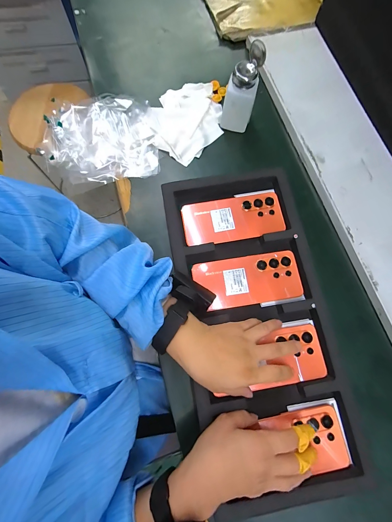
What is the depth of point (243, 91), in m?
0.393
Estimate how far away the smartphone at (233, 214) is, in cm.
40.8
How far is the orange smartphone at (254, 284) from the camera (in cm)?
38.6
